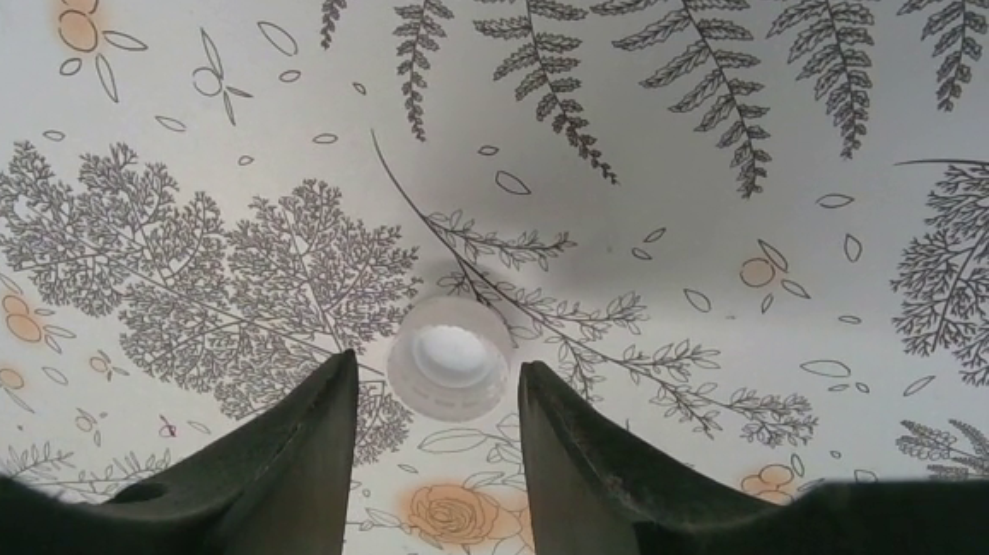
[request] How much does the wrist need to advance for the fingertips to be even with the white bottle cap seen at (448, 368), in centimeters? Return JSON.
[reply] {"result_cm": 1.0}
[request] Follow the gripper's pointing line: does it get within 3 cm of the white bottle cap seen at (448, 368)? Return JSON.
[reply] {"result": true}
